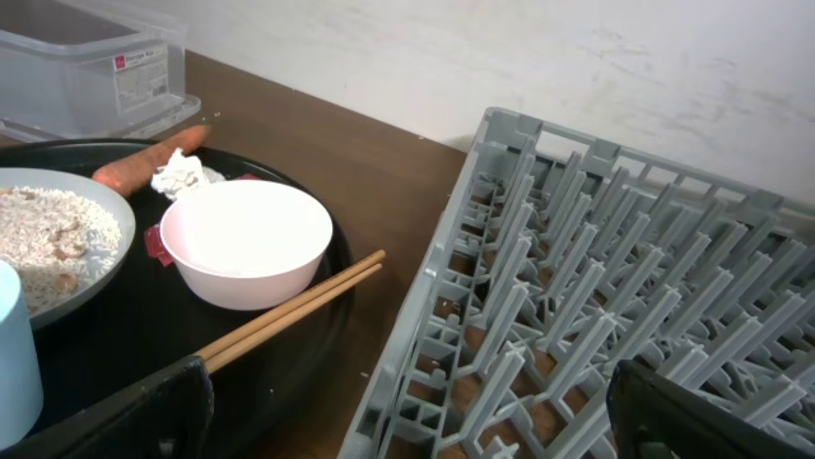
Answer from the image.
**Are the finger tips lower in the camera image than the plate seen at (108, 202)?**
yes

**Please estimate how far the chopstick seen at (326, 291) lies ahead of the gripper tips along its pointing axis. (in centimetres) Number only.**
18.1

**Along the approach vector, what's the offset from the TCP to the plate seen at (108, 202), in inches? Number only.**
9.4

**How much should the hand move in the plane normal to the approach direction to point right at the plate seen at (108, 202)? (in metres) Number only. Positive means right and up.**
(-0.242, -0.048)

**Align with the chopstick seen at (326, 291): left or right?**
left

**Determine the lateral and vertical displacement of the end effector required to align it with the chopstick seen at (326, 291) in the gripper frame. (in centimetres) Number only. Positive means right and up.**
(-5.7, -9.4)

